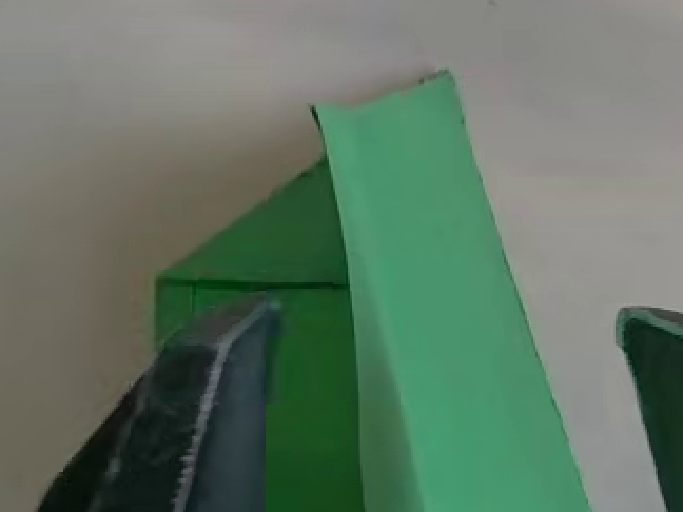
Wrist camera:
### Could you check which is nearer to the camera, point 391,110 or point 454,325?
point 454,325

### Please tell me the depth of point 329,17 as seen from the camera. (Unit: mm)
210 millimeters

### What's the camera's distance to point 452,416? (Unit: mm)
137 millimeters

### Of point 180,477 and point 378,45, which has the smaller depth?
point 180,477

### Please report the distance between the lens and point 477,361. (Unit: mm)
143 millimeters

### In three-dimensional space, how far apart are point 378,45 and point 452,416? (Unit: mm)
107 millimeters

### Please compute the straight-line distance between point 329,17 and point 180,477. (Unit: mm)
164 millimeters

